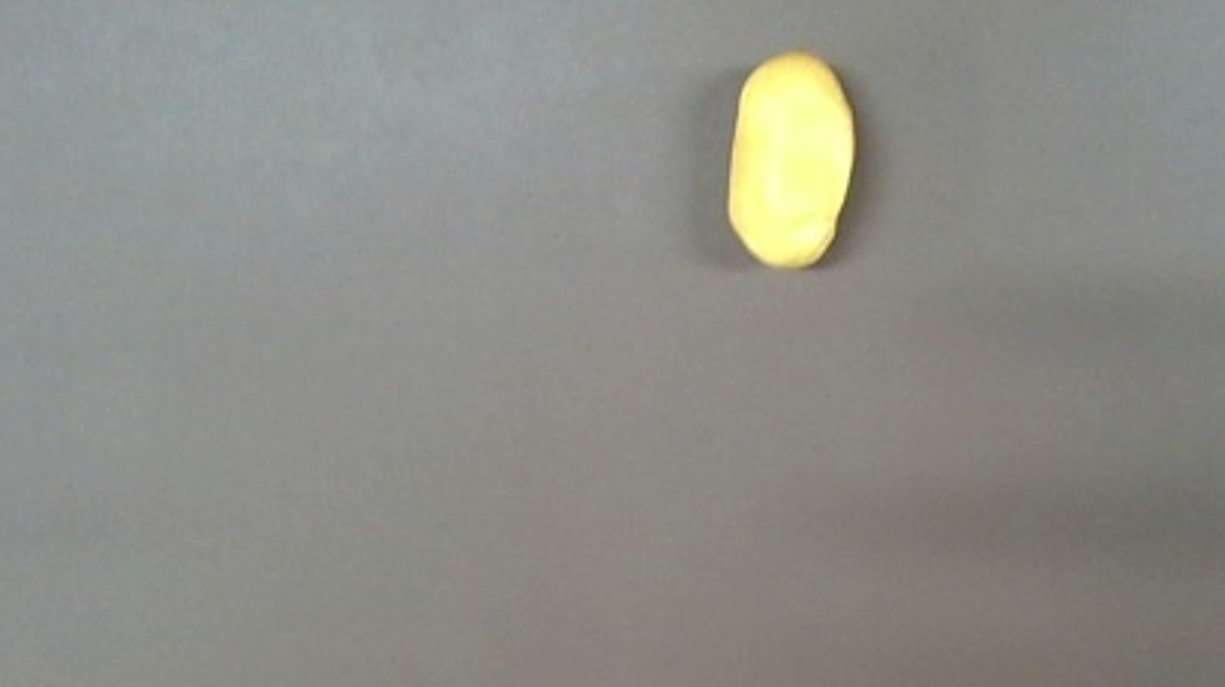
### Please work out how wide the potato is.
The potato: about 0.057 metres.

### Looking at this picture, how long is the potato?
Roughly 0.092 metres at its longest.

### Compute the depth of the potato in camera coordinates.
Roughly 0.502 metres from the viewpoint.

